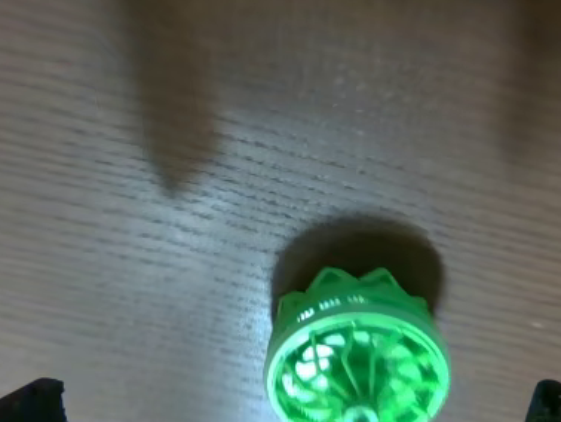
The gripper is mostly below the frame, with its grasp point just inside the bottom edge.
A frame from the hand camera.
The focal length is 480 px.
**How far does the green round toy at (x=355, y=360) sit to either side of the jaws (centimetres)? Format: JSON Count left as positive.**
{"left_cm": -1.9}

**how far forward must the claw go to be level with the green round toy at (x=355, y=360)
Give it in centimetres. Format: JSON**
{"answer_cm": 2.8}

